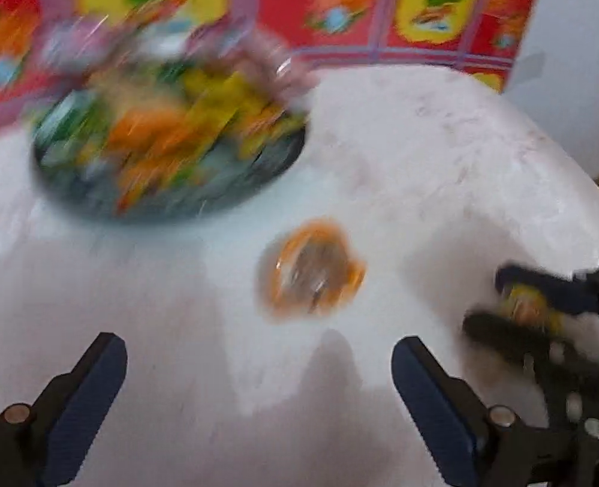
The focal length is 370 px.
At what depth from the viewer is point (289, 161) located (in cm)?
19.1

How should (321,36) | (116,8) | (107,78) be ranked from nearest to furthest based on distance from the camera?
(107,78) < (116,8) < (321,36)

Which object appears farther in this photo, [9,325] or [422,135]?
[422,135]

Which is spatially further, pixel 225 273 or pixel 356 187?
pixel 356 187

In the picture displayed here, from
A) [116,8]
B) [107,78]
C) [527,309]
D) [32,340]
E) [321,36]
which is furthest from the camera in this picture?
[321,36]

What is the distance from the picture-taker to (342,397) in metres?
0.135

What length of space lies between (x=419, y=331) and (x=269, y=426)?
0.079m

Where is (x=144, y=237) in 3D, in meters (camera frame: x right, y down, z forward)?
(-0.076, -0.003, 0.168)

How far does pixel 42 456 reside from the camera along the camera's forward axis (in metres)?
0.053

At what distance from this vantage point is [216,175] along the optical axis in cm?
18.8

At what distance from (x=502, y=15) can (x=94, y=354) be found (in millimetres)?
542

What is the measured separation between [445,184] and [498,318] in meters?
0.113

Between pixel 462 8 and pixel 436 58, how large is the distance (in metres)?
0.075

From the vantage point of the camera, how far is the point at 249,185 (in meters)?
0.180

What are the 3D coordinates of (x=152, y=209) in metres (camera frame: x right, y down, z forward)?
(-0.067, -0.016, 0.158)

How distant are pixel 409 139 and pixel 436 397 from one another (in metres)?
0.210

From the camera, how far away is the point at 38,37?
0.514ft

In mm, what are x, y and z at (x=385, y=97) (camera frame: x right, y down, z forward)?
(76, -124, 292)

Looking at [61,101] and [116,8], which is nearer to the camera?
[61,101]

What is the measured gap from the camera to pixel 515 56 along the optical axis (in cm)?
43.5

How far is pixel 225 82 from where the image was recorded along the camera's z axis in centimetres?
18.0

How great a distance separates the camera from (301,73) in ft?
0.637

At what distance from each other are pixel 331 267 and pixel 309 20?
0.247m
